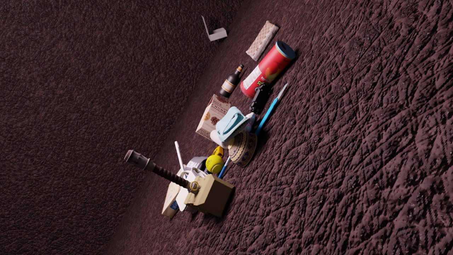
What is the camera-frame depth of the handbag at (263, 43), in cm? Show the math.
Edges: (273, 24), (251, 57)
Real size across the view ≈ 19.0 cm
Apparent size = sqrt((273 - 251)^2 + (57 - 24)^2) = 40 px
Focal length ≈ 320 px
Distance from the camera = focal length * real size / apparent size = 320 * 19.0 / 40 = 152.0 cm
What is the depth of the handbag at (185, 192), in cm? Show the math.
Edges: (194, 167), (180, 211)
Real size across the view ≈ 17.5 cm
Apparent size = sqrt((194 - 180)^2 + (211 - 167)^2) = 46 px
Distance from the camera = focal length * real size / apparent size = 320 * 17.5 / 46 = 121.7 cm
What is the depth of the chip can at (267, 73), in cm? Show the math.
Edges: (289, 45), (243, 93)
Real size across the view ≈ 23.3 cm
Apparent size = sqrt((289 - 243)^2 + (93 - 45)^2) = 66 px
Distance from the camera = focal length * real size / apparent size = 320 * 23.3 / 66 = 113.0 cm
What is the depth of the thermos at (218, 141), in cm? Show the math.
Edges: (210, 132), (229, 148)
Real size across the view ≈ 9.8 cm
Apparent size = sqrt((229 - 210)^2 + (148 - 132)^2) = 25 px
Distance from the camera = focal length * real size / apparent size = 320 * 9.8 / 25 = 125.4 cm
